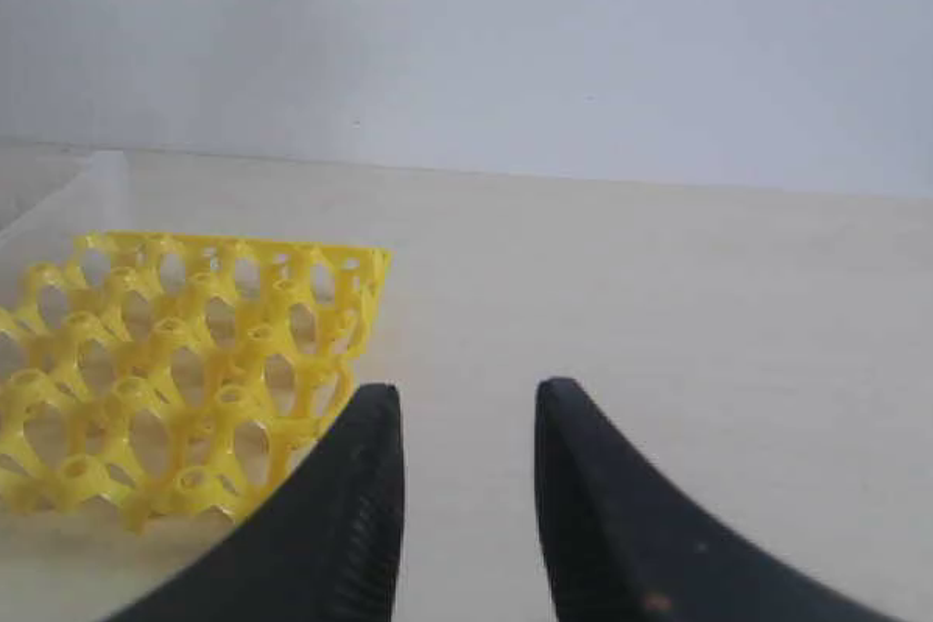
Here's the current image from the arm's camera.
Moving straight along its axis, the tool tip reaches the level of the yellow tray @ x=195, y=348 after ten inches.
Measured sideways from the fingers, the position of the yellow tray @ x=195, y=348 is five inches to the left.
